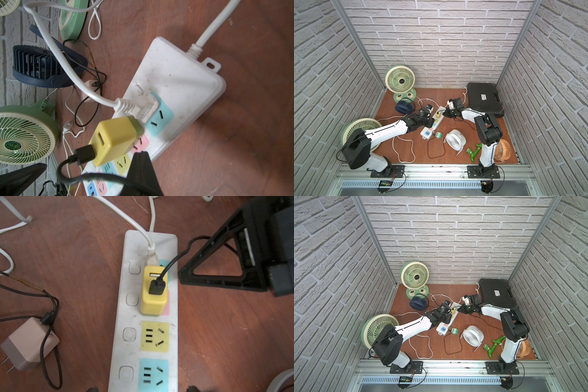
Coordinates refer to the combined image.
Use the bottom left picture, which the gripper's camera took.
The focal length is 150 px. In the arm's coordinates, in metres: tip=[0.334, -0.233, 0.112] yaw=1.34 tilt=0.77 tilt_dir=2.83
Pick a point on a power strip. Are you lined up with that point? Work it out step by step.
Power strip: at (129, 353)
Where the gripper would land, going straight down: (140, 373)
Gap right in the image ~ -0.013 m
Gap up in the image ~ 0.021 m
Image right, in the arm's axes = (cos(yaw), sin(yaw)) = (cos(1.34), sin(1.34)) = (0.229, 0.973)
Image up, in the arm's axes = (-sin(yaw), cos(yaw)) = (-0.973, 0.229)
Move = gap right * image right + gap up * image up = -0.013 * (0.229, 0.973) + 0.021 * (-0.973, 0.229) = (-0.023, -0.008) m
New position = tip + move = (0.334, -0.233) + (-0.023, -0.008) = (0.311, -0.241) m
Distance to move = sqrt((-0.023)**2 + (-0.008)**2) = 0.024 m
Lined up (within 0.02 m)? 0.024 >= 0.02, so no
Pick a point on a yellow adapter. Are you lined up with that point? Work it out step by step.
Yellow adapter: at (154, 295)
Where the gripper would land, going straight down: (140, 373)
Gap right in the image ~ 0.012 m
Gap up in the image ~ 0.075 m
Image right, in the arm's axes = (cos(yaw), sin(yaw)) = (cos(1.34), sin(1.34)) = (0.229, 0.973)
Image up, in the arm's axes = (-sin(yaw), cos(yaw)) = (-0.973, 0.229)
Move = gap right * image right + gap up * image up = 0.012 * (0.229, 0.973) + 0.075 * (-0.973, 0.229) = (-0.070, 0.029) m
New position = tip + move = (0.334, -0.233) + (-0.070, 0.029) = (0.264, -0.204) m
Distance to move = sqrt((-0.070)**2 + 0.029**2) = 0.076 m
Lined up (within 0.02 m)? 0.076 >= 0.02, so no
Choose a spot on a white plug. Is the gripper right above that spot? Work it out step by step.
White plug: at (151, 255)
Where the gripper would land, going straight down: (140, 373)
Gap right in the image ~ 0.011 m
Gap up in the image ~ 0.124 m
Image right, in the arm's axes = (cos(yaw), sin(yaw)) = (cos(1.34), sin(1.34)) = (0.229, 0.973)
Image up, in the arm's axes = (-sin(yaw), cos(yaw)) = (-0.973, 0.229)
Move = gap right * image right + gap up * image up = 0.011 * (0.229, 0.973) + 0.124 * (-0.973, 0.229) = (-0.118, 0.039) m
New position = tip + move = (0.334, -0.233) + (-0.118, 0.039) = (0.216, -0.194) m
Distance to move = sqrt((-0.118)**2 + 0.039**2) = 0.124 m
Lined up (within 0.02 m)? 0.124 >= 0.02, so no
